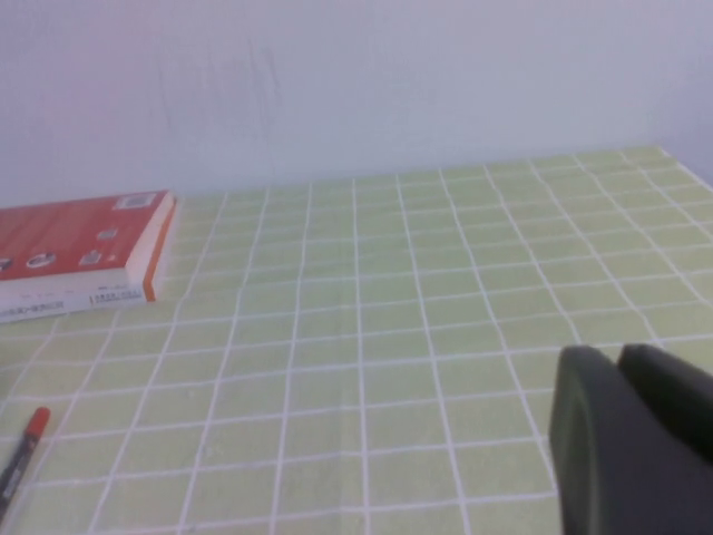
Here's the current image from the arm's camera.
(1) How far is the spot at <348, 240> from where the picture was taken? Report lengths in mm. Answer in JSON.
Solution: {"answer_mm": 619}
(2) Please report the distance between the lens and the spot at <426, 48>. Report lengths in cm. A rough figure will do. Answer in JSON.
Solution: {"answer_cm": 69}
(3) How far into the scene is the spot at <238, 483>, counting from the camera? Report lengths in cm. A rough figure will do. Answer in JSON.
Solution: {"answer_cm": 37}
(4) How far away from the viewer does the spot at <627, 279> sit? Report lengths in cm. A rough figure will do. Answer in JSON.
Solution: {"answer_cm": 51}
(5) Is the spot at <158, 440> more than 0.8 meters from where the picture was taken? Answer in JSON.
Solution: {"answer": false}
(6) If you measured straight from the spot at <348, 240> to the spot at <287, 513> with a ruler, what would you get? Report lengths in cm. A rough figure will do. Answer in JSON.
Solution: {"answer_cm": 32}
